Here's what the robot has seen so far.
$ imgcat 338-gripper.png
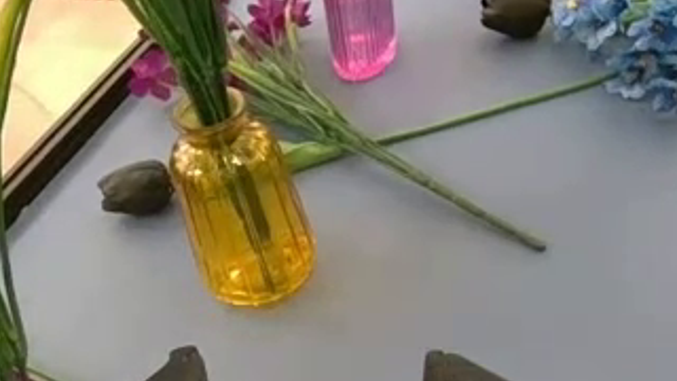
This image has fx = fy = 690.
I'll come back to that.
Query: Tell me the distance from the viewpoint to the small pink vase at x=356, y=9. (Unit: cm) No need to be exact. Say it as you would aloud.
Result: Forty-eight centimetres.
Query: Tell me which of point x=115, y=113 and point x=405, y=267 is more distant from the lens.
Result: Point x=115, y=113.
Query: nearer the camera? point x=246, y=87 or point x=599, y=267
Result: Point x=599, y=267.
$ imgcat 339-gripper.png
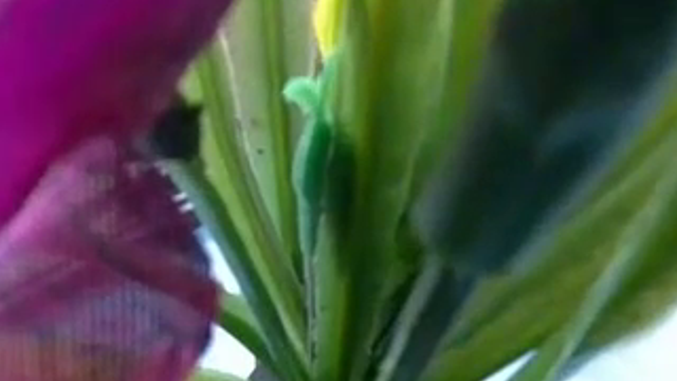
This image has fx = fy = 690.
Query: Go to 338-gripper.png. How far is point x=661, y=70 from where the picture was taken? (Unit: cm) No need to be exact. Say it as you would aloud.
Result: Forty-three centimetres.
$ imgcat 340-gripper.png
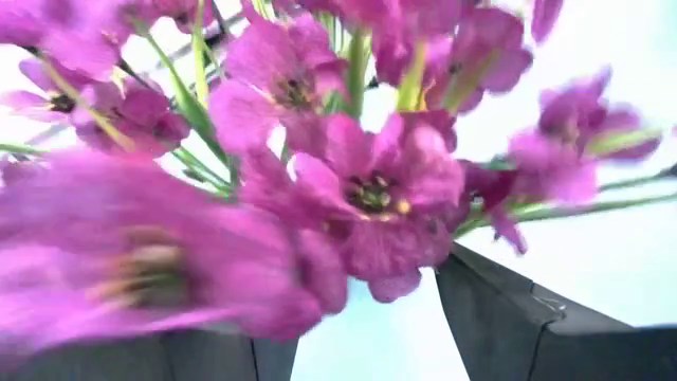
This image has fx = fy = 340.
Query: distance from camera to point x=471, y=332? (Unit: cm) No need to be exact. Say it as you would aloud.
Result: Eight centimetres.
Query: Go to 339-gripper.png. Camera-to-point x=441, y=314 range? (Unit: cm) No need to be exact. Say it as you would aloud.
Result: Eight centimetres.
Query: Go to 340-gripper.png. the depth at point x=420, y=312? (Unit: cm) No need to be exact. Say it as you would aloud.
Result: Thirty-three centimetres.
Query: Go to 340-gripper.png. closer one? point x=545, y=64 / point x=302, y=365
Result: Point x=302, y=365.
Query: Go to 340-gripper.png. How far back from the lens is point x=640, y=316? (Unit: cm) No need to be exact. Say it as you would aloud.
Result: Thirty-two centimetres.
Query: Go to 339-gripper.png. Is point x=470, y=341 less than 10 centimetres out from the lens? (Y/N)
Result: Y.
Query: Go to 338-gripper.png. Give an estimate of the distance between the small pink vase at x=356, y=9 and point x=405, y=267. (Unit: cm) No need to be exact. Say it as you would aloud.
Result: Twenty centimetres.
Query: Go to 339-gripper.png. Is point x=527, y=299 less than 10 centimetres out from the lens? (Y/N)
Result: Y.
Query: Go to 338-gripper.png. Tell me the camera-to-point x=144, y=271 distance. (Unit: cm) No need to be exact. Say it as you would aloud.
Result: Forty centimetres.
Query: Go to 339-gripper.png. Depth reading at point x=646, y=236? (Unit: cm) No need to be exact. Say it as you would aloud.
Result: Eight centimetres.
